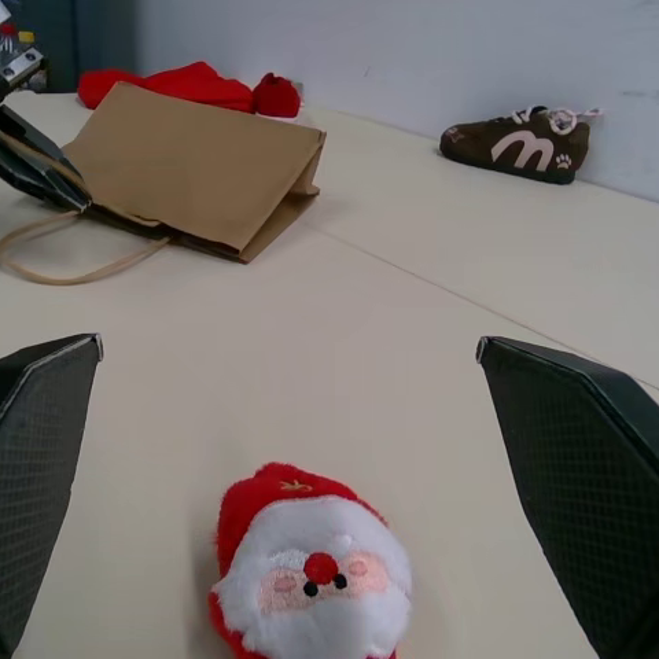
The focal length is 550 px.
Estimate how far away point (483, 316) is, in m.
0.333
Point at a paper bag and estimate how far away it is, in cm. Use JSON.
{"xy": [228, 205], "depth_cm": 37.5}
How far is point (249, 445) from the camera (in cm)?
21.8
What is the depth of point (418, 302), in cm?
34.0
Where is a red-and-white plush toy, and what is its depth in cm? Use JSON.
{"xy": [313, 586], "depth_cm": 13.5}
